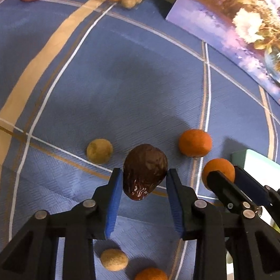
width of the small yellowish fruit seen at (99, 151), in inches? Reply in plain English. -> Around 0.9 inches across.
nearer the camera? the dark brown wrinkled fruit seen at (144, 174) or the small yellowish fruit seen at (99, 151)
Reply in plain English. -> The dark brown wrinkled fruit.
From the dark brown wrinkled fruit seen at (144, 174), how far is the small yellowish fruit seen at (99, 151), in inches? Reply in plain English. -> 2.0 inches
